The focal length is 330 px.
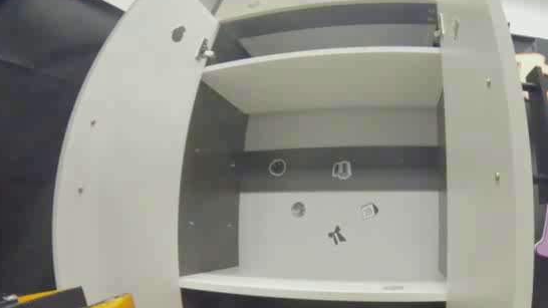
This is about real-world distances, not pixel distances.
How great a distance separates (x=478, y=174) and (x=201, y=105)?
56.2 centimetres

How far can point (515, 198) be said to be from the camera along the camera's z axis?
0.530 feet

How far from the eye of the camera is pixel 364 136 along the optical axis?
0.75 meters

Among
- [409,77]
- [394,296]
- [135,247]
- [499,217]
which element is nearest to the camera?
[499,217]

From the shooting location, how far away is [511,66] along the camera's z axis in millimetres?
195

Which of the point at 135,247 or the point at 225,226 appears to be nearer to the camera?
the point at 135,247

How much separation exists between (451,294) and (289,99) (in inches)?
23.67

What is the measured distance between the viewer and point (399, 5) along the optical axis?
1.860ft

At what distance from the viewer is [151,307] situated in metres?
0.43

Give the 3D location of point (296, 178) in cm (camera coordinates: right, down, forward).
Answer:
(5.6, 6.7, 78.6)

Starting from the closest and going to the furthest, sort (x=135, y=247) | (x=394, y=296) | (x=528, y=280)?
(x=528, y=280)
(x=394, y=296)
(x=135, y=247)

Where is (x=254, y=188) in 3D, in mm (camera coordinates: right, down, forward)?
(-50, 95, 817)

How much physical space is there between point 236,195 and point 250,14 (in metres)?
0.48

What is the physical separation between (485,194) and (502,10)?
202 mm

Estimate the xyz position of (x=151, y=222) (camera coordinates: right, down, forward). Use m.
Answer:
(-0.208, 0.107, 0.491)

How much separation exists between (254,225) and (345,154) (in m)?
0.30

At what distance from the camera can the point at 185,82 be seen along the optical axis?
60.2 cm

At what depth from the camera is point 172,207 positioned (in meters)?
0.55

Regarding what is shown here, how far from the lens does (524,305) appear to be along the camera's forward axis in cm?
13.2

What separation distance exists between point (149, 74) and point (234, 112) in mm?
335

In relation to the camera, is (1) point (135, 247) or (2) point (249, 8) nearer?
(1) point (135, 247)

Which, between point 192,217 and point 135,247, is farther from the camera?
point 192,217

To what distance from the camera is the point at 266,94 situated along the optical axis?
0.75 meters
